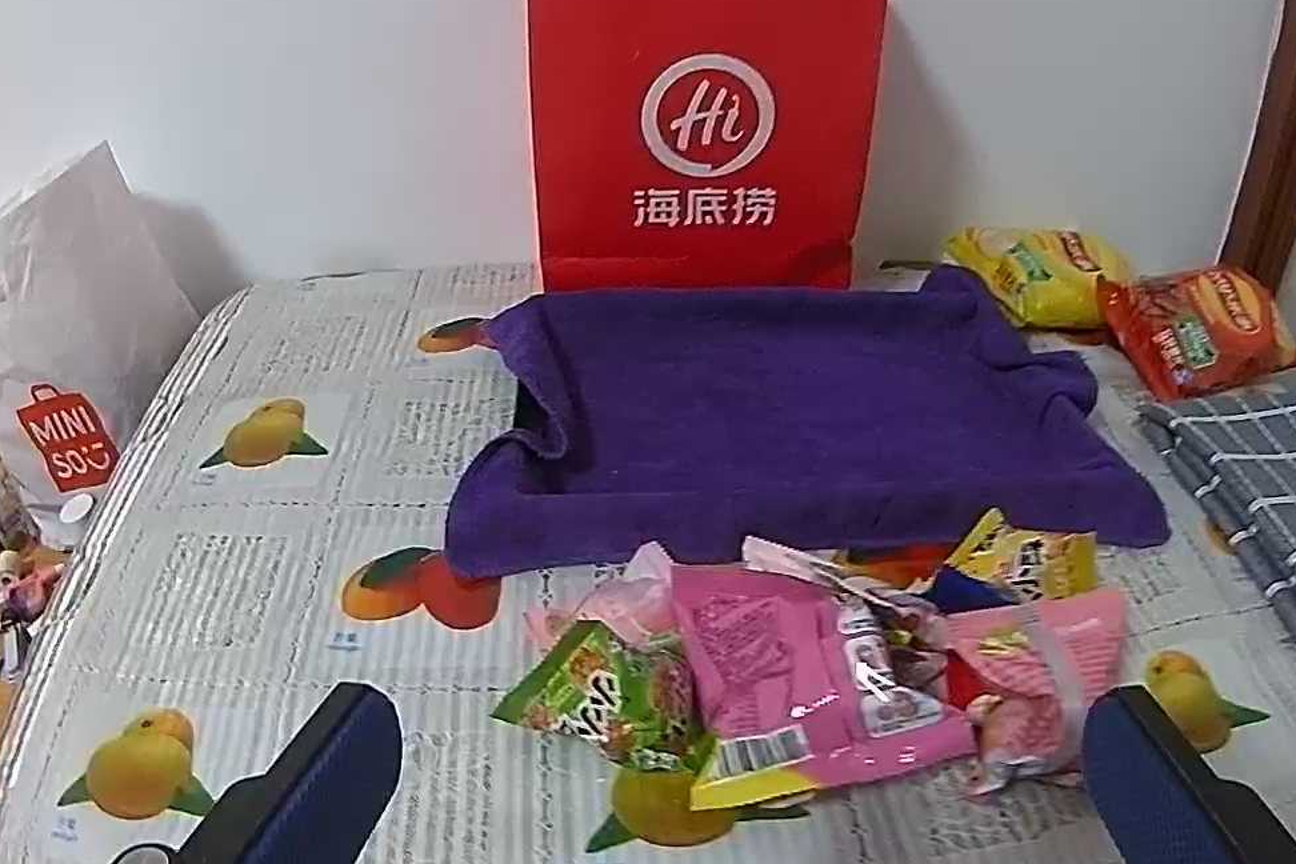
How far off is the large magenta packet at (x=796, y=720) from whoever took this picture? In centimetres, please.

The z-distance from the camera to the large magenta packet at (x=796, y=720) is 28.4 cm.

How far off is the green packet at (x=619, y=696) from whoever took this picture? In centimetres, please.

The z-distance from the camera to the green packet at (x=619, y=696) is 29.4 cm.

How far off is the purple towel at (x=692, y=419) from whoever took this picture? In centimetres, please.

The z-distance from the camera to the purple towel at (x=692, y=419) is 49.2 cm.

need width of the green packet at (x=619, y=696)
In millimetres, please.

The real-world width of the green packet at (x=619, y=696) is close to 65 mm.

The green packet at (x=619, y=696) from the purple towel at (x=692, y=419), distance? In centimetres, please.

A string stretched from the green packet at (x=619, y=696) to the purple towel at (x=692, y=419) would measure 22.8 cm.

